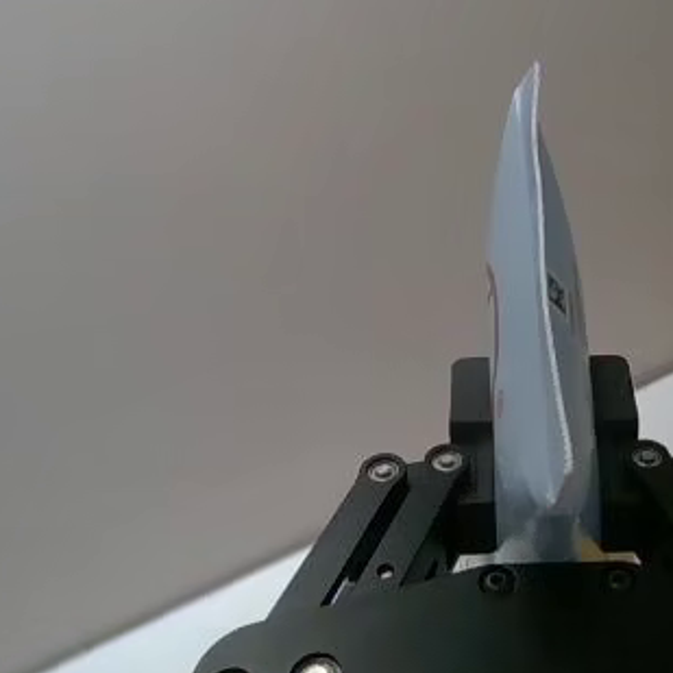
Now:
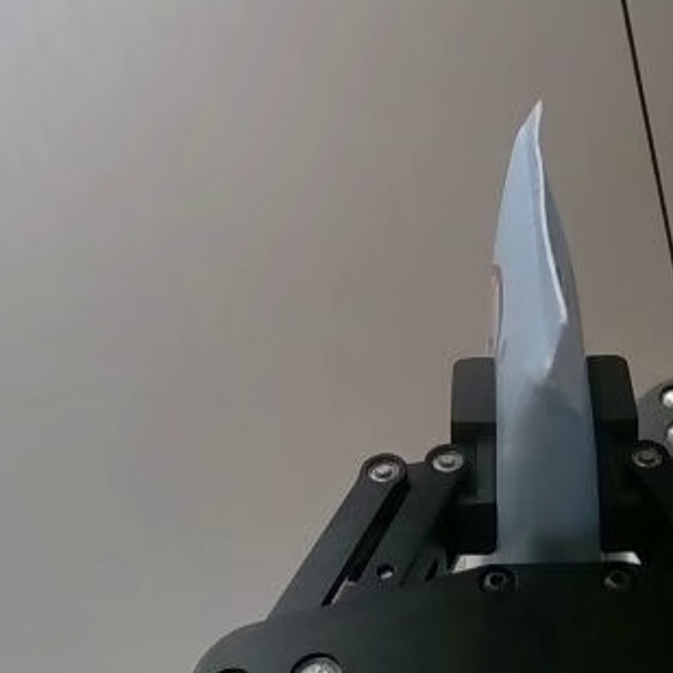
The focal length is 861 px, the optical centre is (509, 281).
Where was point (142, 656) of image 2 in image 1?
[293, 423]
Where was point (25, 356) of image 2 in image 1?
[188, 122]
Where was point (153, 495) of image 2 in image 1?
[304, 269]
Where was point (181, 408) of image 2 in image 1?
[331, 184]
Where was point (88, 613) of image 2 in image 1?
[245, 377]
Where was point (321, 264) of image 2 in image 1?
[465, 46]
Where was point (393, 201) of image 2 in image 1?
out of view
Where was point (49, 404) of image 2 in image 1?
[210, 171]
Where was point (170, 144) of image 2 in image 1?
out of view
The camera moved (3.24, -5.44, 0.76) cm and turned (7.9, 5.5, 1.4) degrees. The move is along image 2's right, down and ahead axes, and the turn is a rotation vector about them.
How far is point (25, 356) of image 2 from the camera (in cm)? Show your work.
In image 1: (188, 122)
Lens distortion: small
Corrected for the turn = (188, 122) rotated by (-7.9, -5.5, -1.4) degrees = (93, 248)
Shift in y = 248 − 356 = -108 px
Pixels from centre = 248 − 281 = -33 px
Depth = (focal length × move down − pixels from centre × move ahead) / shift = (861 × (-5.44) − (-33) × 0.76) / (-108) = (-4683.84 − (-25.08)) / (-108) = -4658.76 / (-108) = 43.1 cm
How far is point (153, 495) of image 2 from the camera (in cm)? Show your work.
In image 1: (304, 269)
Lens distortion: small
Corrected for the turn = (304, 269) rotated by (-7.9, -5.5, -1.4) degrees = (213, 396)
Shift in y = 396 − 495 = -99 px
Pixels from centre = 396 − 281 = 115 px
Depth = (focal length × move down − pixels from centre × move ahead) / shift = (861 × (-5.44) − 115 × 0.76) / (-99) = (-4683.84 − 87.4) / (-99) = -4771.24 / (-99) = 48.2 cm
